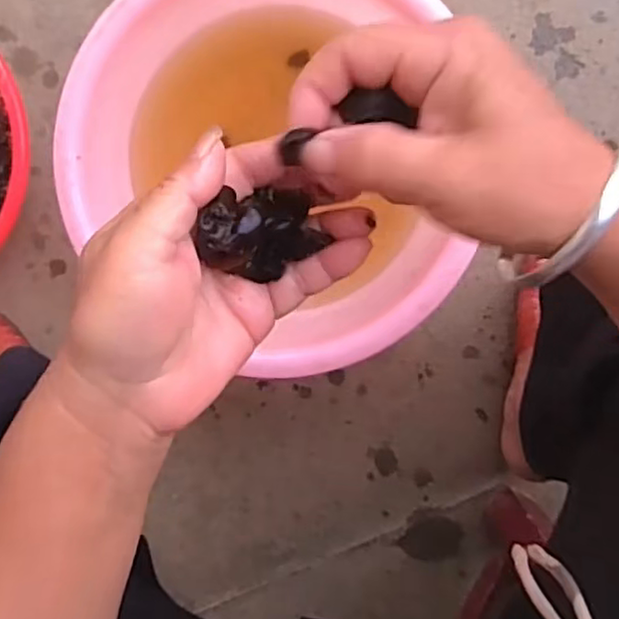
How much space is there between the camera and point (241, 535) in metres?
0.738

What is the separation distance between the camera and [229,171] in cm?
26.0

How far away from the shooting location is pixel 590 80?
64.3 cm

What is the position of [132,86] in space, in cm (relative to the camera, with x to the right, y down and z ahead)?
(-16.0, -20.1, 55.3)

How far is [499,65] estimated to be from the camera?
0.666 feet

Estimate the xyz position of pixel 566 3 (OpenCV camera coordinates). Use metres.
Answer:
(0.245, -0.302, 0.629)

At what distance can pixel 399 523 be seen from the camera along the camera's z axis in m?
0.737

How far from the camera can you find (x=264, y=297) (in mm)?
276

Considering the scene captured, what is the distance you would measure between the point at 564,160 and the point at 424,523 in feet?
1.927

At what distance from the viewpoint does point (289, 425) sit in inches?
28.13

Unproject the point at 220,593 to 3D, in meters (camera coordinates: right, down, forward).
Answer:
(-0.104, 0.305, 0.762)

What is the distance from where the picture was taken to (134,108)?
1.847 ft

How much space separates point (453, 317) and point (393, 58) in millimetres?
500

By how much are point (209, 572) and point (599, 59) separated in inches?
26.31

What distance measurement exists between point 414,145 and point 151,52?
41.7 centimetres

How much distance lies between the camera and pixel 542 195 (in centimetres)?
20.8
